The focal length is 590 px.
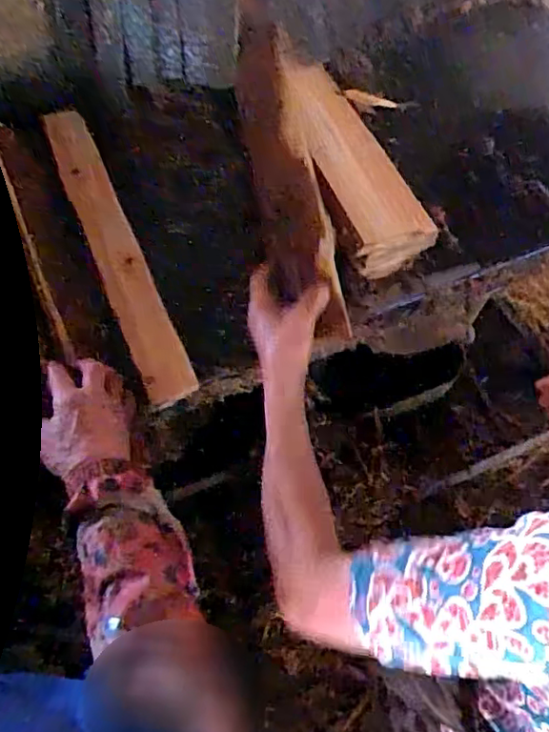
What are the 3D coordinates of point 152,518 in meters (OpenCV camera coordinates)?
(-0.103, 0.128, 0.496)

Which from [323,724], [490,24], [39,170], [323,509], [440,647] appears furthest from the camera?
[323,724]

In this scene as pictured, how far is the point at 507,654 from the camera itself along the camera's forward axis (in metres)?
0.375

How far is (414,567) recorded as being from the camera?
1.438 ft

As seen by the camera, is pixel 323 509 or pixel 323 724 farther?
pixel 323 724

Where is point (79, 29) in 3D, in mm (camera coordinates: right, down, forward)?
(-269, -466, 810)

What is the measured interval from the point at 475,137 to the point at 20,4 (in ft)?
2.205

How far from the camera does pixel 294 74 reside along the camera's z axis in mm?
808

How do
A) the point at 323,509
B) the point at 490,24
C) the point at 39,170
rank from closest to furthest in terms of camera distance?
the point at 323,509 → the point at 39,170 → the point at 490,24

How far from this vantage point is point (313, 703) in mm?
1354

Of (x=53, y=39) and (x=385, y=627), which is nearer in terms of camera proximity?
(x=385, y=627)

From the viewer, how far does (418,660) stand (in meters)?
0.441

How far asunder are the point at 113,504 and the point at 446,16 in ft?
3.350

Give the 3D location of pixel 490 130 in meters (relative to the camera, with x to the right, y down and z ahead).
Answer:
(0.331, -0.362, 0.900)

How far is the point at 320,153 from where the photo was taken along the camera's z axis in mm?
792

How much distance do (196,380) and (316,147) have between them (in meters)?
0.359

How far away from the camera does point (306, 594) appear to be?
51.2 centimetres

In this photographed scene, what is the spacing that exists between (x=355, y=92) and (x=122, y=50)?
339 mm

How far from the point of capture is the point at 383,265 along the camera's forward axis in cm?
72.4

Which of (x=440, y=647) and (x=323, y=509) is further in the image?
(x=323, y=509)

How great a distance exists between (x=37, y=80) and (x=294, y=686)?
1333mm

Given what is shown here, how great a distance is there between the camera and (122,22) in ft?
2.683

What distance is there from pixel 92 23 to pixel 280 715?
1411mm
